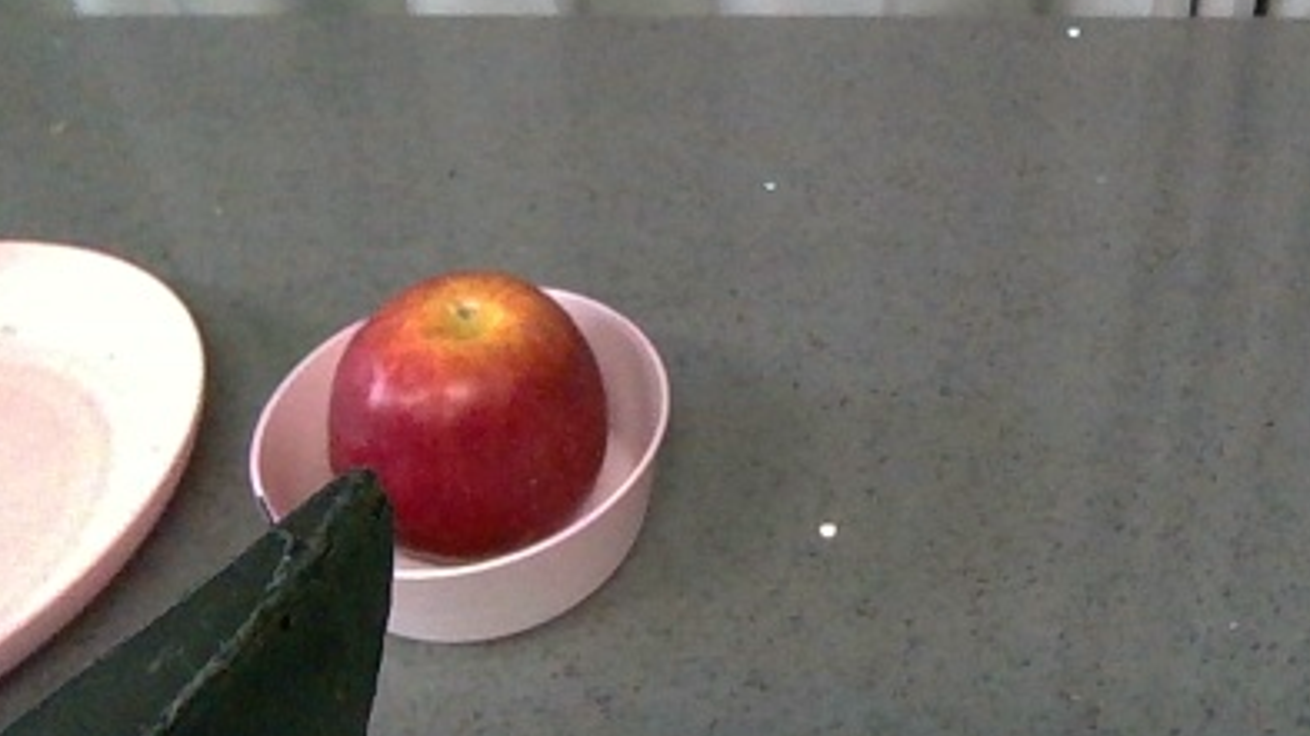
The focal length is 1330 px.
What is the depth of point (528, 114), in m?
0.624
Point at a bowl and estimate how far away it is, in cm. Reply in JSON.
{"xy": [448, 601], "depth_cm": 35.1}
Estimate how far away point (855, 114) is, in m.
0.625
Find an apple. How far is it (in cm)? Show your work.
Pixel: (471, 394)
Opposite edges: (375, 313), (571, 518)
Apparent size = sqrt((571 - 375)^2 + (518 - 313)^2) = 284 px
Physical size ≈ 8.0 cm
Distance from the camera = focal length * physical size / apparent size = 1330 * 8.0 / 284 = 37.5 cm
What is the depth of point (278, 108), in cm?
63.1
